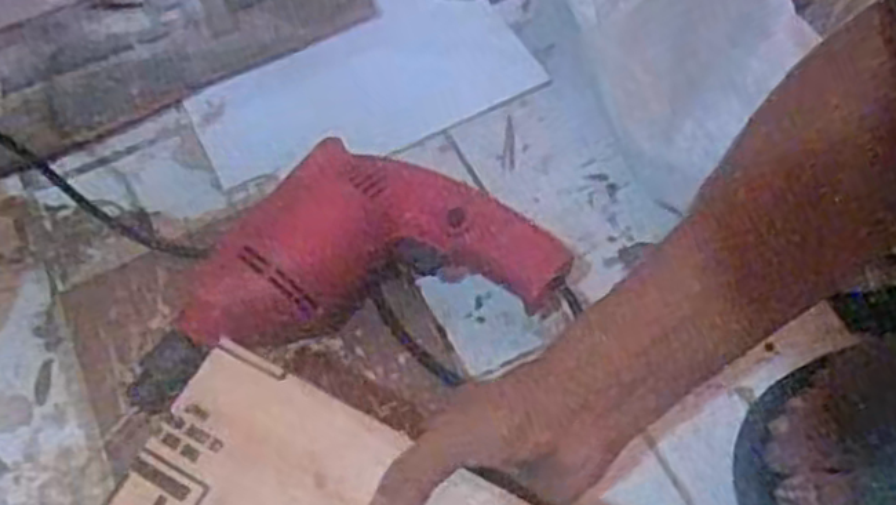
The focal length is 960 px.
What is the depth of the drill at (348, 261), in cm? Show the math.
Edge pixels: (187, 292), (572, 258)
Real size ~ 24.5 cm
Size in the image = sqrt((572 - 187)**2 + (292 - 258)**2) = 386 px
Distance = focal length * real size / size in the image = 960 * 24.5 / 386 = 60.9 cm
